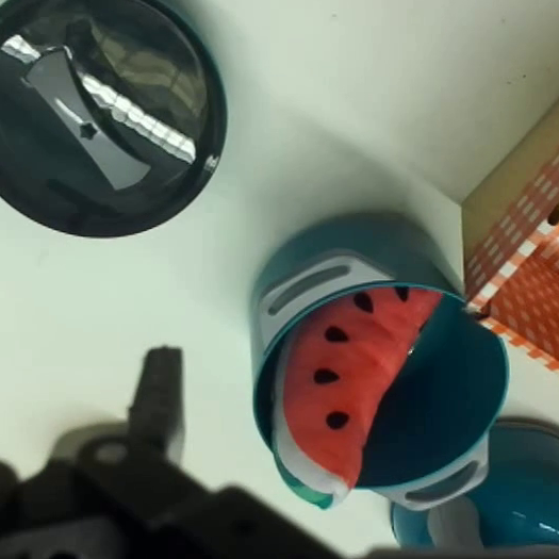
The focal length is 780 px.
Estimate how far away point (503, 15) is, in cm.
34.3
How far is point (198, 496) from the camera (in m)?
0.099
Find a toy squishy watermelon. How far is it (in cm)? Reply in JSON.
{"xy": [347, 350], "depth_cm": 33.3}
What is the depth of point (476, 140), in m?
0.370
